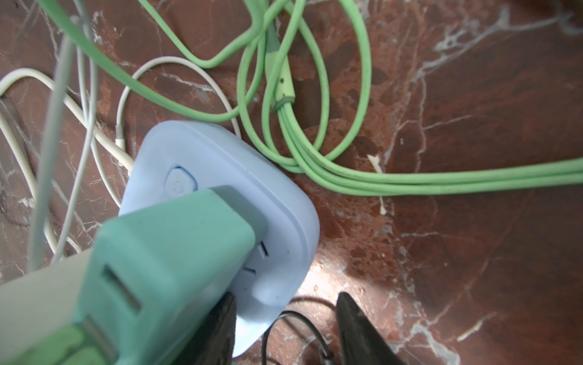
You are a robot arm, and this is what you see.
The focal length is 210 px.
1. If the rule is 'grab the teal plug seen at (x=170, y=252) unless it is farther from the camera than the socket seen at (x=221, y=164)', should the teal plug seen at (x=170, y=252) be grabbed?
Yes.
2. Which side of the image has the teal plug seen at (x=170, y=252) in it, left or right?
Left.
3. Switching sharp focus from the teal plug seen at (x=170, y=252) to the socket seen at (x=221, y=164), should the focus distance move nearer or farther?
Farther.
